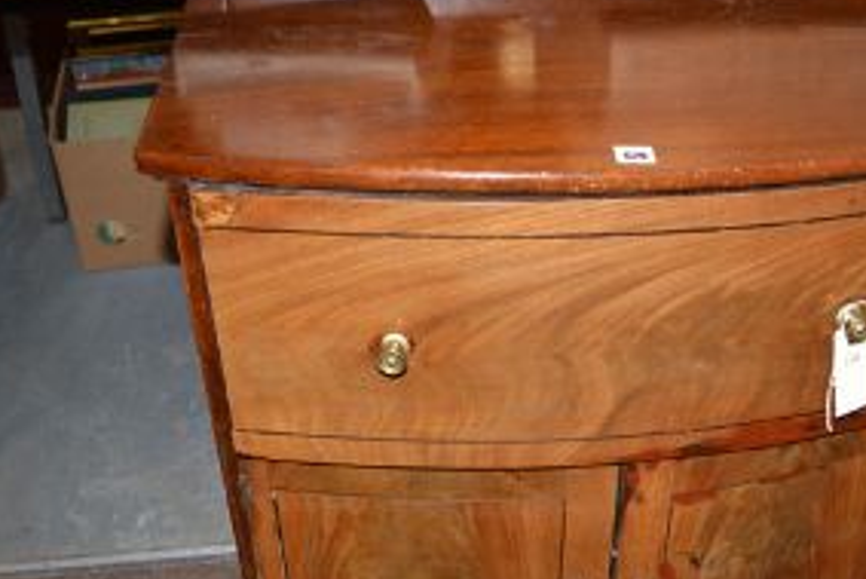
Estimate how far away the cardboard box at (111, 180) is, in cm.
229.1
